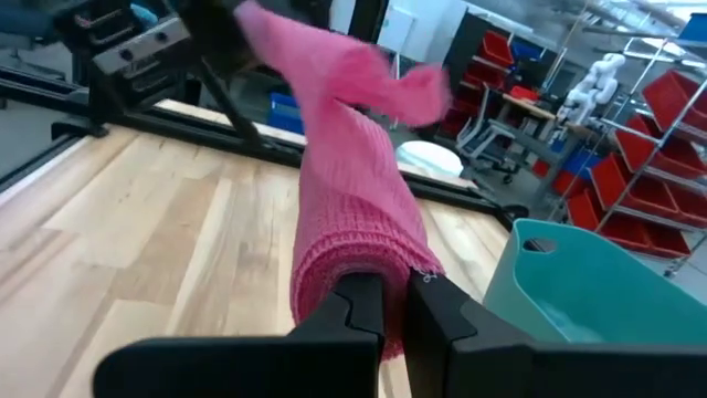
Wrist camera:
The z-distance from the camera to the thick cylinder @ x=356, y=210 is 9 centimetres.
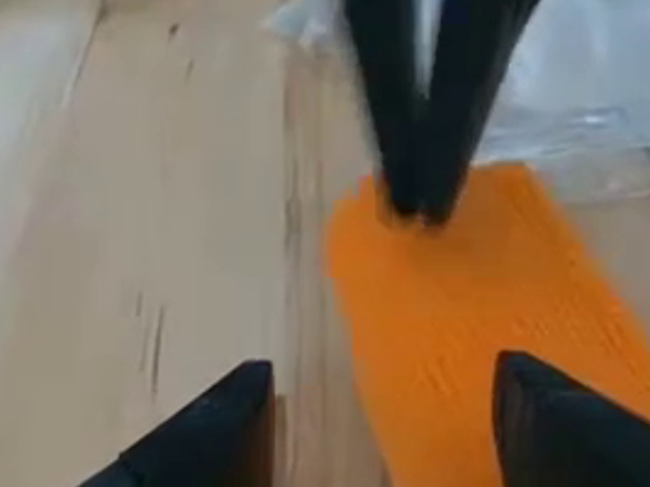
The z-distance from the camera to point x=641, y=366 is 13 centimetres.
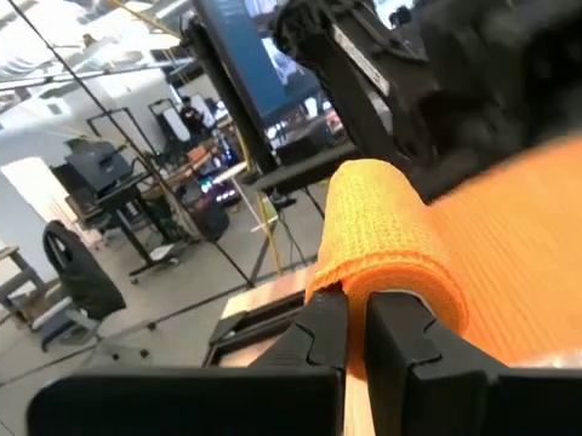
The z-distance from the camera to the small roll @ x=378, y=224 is 10 centimetres.
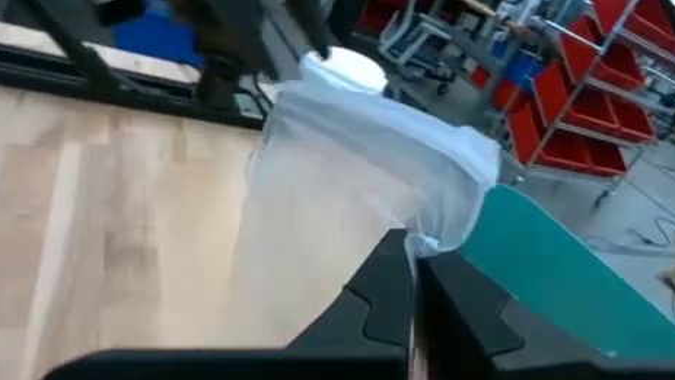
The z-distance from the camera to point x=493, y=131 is 341 centimetres.
